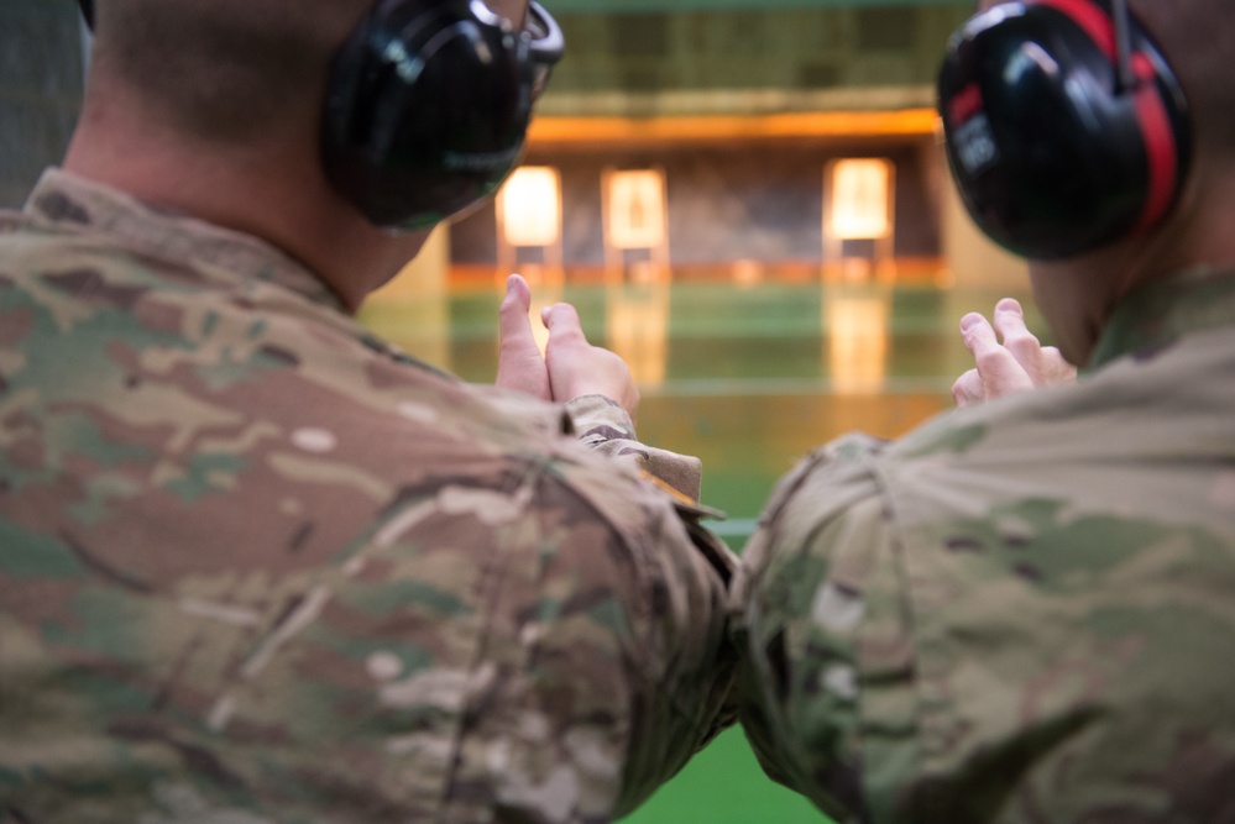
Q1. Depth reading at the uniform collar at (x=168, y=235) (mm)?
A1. 832

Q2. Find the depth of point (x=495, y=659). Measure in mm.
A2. 785

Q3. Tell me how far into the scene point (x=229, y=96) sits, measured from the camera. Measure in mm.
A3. 825

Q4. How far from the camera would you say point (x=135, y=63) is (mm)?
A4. 835

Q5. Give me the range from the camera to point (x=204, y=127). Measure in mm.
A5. 833

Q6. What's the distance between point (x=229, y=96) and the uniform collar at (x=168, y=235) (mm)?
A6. 65

